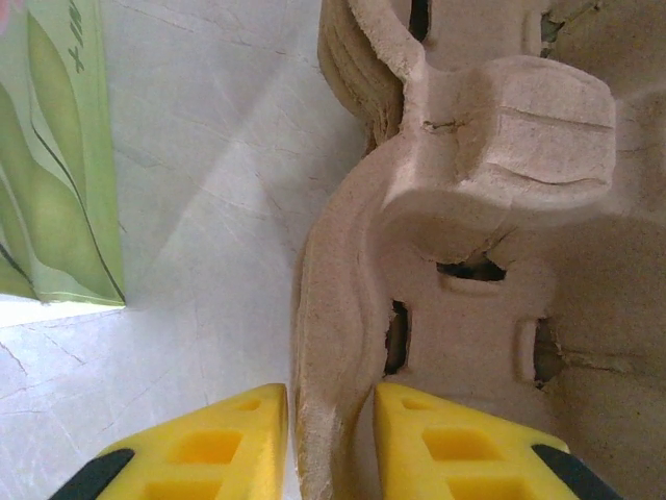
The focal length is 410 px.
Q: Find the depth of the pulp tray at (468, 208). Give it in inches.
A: The camera is 4 in from the pulp tray at (468, 208).
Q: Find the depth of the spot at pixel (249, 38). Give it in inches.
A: The camera is 7 in from the spot at pixel (249, 38).
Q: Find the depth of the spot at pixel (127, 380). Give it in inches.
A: The camera is 5 in from the spot at pixel (127, 380).
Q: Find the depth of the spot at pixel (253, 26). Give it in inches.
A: The camera is 7 in from the spot at pixel (253, 26).
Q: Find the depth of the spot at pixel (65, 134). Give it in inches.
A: The camera is 4 in from the spot at pixel (65, 134).
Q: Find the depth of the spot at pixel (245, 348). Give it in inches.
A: The camera is 6 in from the spot at pixel (245, 348).
